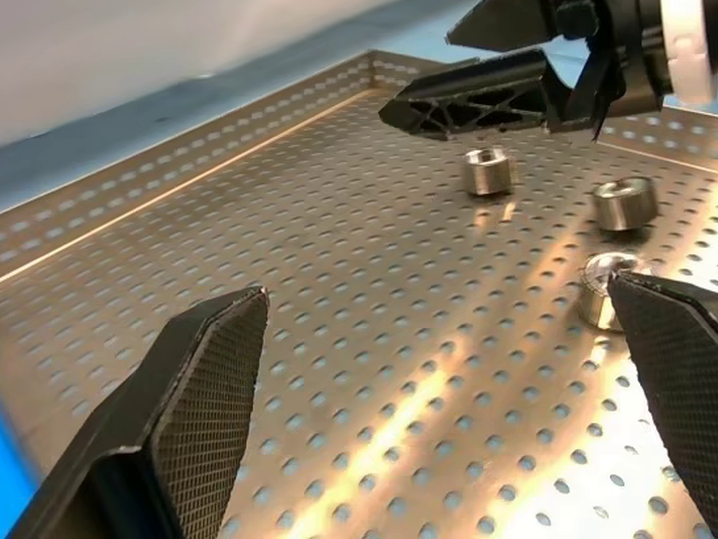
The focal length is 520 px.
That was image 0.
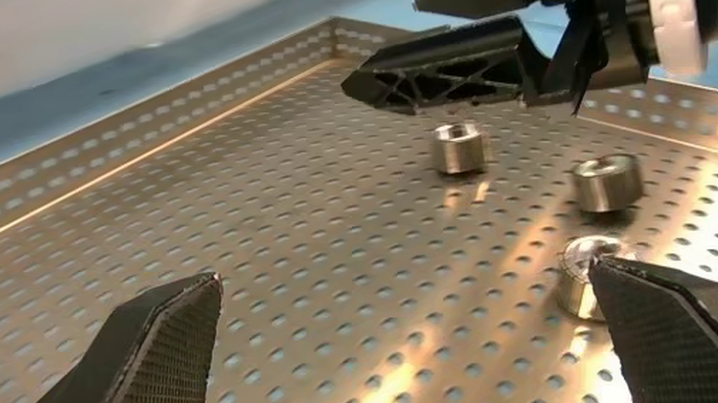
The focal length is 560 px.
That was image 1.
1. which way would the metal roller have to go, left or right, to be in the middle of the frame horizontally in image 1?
Left
